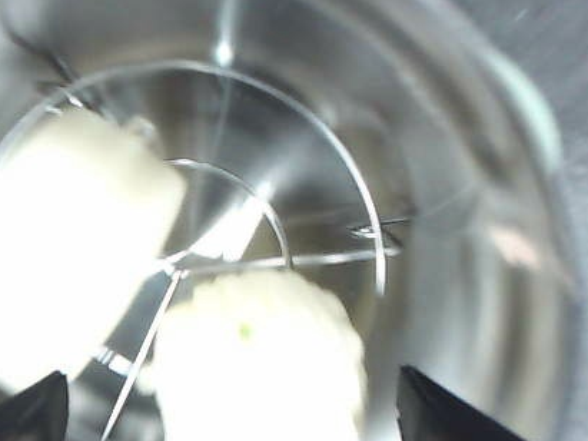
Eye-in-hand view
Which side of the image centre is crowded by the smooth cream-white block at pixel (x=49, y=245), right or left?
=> left
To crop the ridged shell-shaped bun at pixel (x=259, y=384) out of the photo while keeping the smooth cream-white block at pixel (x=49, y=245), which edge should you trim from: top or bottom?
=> bottom
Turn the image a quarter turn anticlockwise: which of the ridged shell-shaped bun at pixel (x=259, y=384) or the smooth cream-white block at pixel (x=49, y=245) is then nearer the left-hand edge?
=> the smooth cream-white block
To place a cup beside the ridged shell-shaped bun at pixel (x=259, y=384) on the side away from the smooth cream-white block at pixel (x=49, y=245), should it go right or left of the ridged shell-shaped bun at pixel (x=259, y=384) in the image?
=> right
